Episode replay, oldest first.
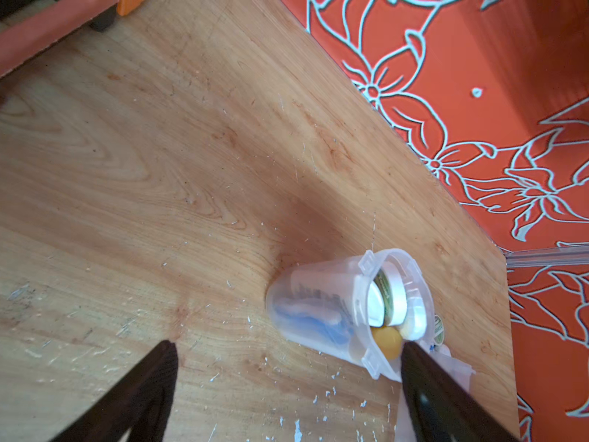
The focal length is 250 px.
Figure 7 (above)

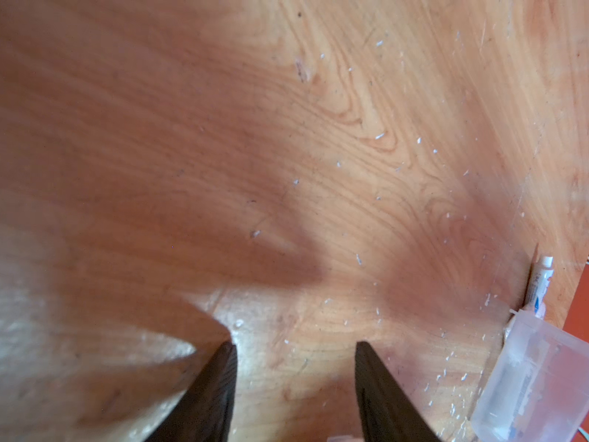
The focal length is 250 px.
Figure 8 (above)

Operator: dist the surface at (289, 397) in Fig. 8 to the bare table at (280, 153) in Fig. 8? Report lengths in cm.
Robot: Roughly 10.6 centimetres.
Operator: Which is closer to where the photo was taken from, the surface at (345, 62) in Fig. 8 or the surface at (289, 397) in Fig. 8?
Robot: The surface at (345, 62) in Fig. 8.
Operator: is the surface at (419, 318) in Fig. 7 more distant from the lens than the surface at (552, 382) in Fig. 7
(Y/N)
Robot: N.
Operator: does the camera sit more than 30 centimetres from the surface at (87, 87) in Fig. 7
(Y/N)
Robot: N.
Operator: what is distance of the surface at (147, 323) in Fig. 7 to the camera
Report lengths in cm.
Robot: Roughly 20.0 centimetres.
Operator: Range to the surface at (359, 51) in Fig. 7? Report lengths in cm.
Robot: Roughly 42.4 centimetres.
